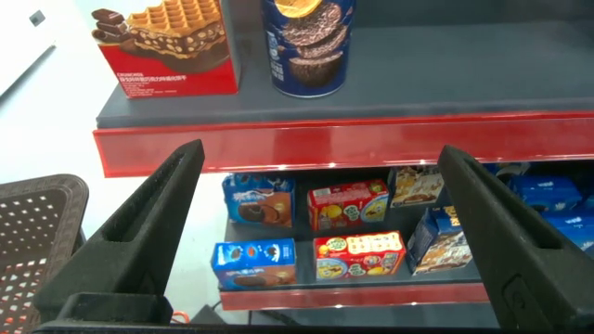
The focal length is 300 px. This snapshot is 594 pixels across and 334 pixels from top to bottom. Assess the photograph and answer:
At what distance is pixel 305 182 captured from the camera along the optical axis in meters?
0.592

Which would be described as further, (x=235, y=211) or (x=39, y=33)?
(x=39, y=33)

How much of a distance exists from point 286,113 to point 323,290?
0.361 meters

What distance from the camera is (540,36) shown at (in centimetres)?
28.8

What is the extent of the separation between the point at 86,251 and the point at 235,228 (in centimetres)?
52.0

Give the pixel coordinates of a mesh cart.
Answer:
(38, 231)

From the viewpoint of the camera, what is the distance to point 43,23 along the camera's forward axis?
5.893ft

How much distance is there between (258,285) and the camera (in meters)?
0.487

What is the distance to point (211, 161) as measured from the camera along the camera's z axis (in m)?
0.234

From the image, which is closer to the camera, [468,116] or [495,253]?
[495,253]

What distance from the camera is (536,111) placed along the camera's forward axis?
0.226 m

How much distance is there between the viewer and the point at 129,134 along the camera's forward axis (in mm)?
223

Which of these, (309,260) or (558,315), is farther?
(309,260)

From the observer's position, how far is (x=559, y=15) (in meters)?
0.305

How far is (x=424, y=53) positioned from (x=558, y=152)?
0.134 m

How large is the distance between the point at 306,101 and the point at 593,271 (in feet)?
0.615

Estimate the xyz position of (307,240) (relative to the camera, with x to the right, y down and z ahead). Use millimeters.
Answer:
(20, 130, 559)

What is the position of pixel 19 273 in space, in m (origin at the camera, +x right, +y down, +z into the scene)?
(-0.259, 0.096, 0.279)
